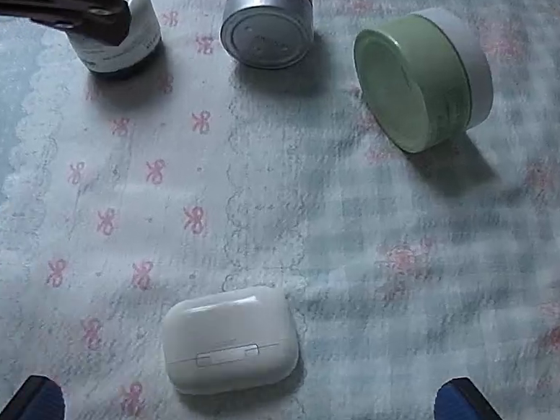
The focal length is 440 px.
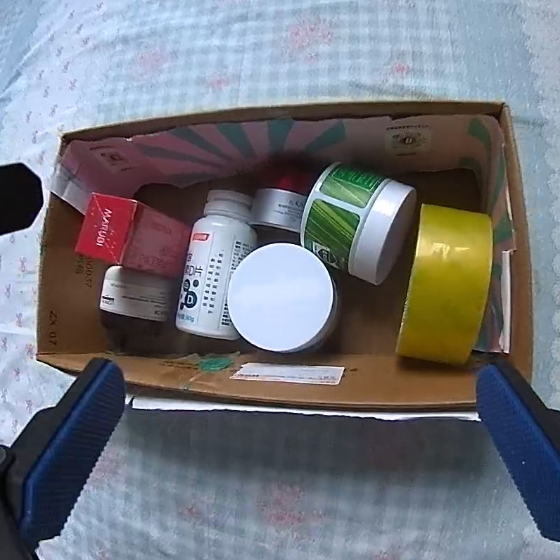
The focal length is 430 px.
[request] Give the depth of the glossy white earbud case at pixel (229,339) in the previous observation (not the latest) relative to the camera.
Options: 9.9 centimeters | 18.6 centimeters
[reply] 18.6 centimeters
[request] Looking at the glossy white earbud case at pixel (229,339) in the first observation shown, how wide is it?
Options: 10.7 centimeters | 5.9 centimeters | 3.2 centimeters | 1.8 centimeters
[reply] 5.9 centimeters
